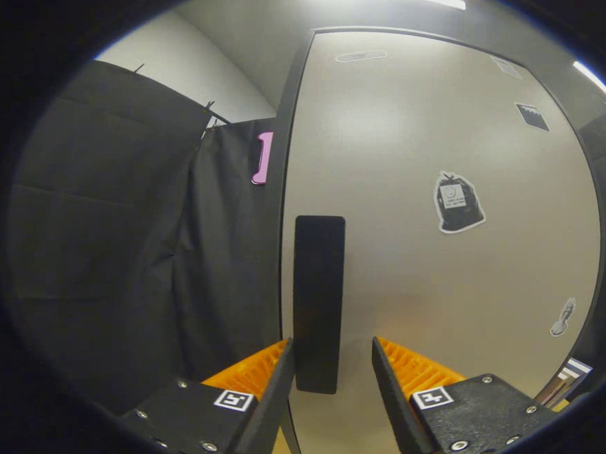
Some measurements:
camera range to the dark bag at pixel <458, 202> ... 13.7 centimetres.
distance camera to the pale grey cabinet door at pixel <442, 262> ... 13.5 centimetres.
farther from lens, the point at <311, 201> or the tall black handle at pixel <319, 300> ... The point at <311, 201>.
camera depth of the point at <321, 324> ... 12.4 centimetres.
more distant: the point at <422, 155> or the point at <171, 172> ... The point at <171, 172>.
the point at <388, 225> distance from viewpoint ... 14.9 centimetres.
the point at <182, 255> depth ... 97.6 centimetres.
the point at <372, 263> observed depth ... 14.8 centimetres.
